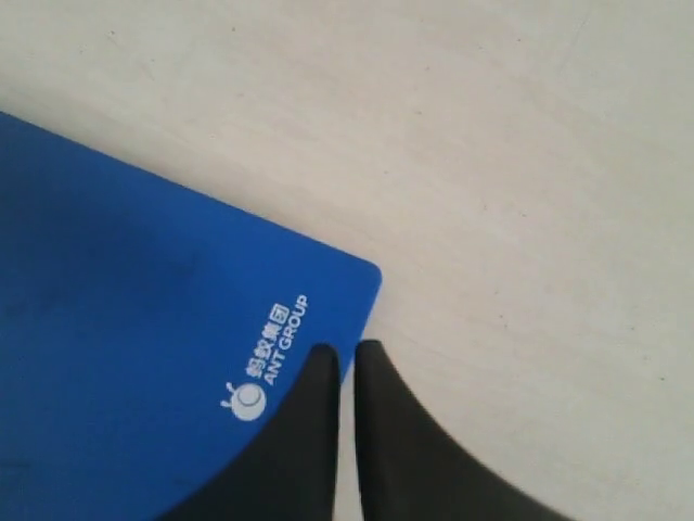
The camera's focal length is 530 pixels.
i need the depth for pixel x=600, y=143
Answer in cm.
17.6 cm

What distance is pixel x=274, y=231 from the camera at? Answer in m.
0.163 m

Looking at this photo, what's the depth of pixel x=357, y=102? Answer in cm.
17.6 cm

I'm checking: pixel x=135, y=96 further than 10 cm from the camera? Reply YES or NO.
YES

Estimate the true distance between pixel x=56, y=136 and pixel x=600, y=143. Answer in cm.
17.2 cm

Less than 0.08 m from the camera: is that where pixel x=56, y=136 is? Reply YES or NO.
NO

